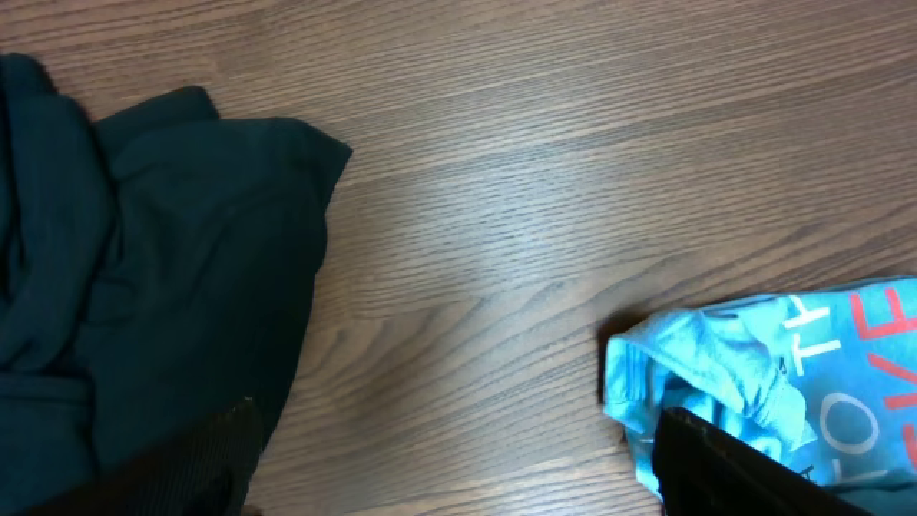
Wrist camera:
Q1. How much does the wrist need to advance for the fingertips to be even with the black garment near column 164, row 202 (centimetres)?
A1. 19.6 cm

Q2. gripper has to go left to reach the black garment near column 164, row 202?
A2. Yes

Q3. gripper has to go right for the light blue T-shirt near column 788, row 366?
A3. Yes

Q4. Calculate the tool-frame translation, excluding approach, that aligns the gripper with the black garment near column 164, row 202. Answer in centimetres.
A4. 17.9 cm left, 2.1 cm down

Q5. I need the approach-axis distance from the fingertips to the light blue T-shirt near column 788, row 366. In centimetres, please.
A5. 16.8 cm

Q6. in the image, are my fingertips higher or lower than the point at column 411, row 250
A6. Lower

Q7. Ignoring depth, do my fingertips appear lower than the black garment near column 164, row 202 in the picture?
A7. Yes

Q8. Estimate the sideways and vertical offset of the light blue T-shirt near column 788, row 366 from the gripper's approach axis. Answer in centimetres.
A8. 21.4 cm right, 12.2 cm down

